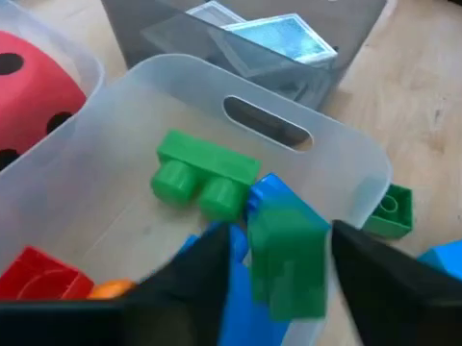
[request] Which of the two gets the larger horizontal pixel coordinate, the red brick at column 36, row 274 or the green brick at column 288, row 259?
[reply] the green brick
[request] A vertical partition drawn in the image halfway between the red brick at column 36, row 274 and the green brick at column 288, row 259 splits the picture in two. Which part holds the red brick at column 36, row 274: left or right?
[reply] left
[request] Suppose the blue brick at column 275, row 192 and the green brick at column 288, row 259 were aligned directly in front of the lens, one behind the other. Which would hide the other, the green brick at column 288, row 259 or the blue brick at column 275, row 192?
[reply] the green brick
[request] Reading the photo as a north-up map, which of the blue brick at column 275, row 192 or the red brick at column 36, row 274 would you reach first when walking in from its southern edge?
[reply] the red brick
